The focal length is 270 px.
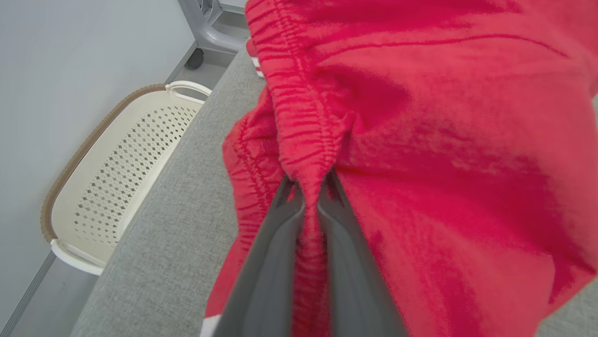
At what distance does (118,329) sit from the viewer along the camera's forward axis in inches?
5.54

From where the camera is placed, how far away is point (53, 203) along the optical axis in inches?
15.48

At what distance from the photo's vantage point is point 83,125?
41.5 cm

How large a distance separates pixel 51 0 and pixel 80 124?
17.7 centimetres

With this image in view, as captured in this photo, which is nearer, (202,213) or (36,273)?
(202,213)

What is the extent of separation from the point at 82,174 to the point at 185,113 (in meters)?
0.201

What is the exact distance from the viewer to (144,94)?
48.3 cm

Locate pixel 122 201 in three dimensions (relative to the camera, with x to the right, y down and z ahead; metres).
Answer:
(-0.324, 0.061, 0.485)

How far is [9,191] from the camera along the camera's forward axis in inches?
13.30

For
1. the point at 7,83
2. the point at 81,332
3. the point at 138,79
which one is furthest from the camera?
the point at 138,79

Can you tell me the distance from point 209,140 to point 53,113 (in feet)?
1.121

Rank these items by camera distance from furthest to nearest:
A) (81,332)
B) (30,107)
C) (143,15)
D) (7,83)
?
(143,15), (30,107), (7,83), (81,332)

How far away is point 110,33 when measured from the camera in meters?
0.408

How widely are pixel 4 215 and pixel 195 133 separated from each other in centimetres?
36.0

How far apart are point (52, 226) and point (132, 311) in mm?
368

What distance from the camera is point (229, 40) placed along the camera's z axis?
628mm

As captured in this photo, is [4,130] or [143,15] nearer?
[4,130]

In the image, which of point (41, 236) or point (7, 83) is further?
point (41, 236)

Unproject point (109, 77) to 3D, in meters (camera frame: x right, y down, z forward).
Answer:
(-0.318, -0.153, 0.432)

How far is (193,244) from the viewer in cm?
15.4

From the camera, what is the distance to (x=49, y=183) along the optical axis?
0.390 m

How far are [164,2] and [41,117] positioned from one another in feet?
0.995

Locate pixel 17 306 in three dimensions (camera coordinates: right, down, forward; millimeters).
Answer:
(-427, 210, 386)
